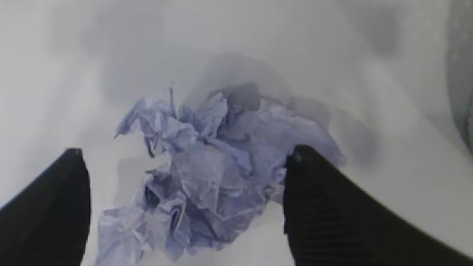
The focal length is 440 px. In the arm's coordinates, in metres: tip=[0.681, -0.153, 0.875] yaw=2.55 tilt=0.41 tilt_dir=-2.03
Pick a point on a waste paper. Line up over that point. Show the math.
Waste paper: at (213, 178)
Going straight down, the gripper lands at: (187, 136)
Offset right in the image ≈ 0.009 m
Offset up in the image ≈ -0.013 m
Image right, in the arm's axes = (cos(yaw), sin(yaw)) = (cos(2.55), sin(2.55)) = (-0.830, 0.558)
Image up, in the arm's axes = (-sin(yaw), cos(yaw)) = (-0.558, -0.830)
Move = offset right · image right + offset up · image up = 0.009 · (-0.830, 0.558) + (-0.013) · (-0.558, -0.830) = (0.000, 0.016) m
New position = tip + move = (0.681, -0.153) + (0.000, 0.016) = (0.681, -0.137) m
Distance to move = √(0.000² + 0.016²) = 0.016 m
Lined up before the move (within 0.02 m)? 0.016 < 0.02, so yes
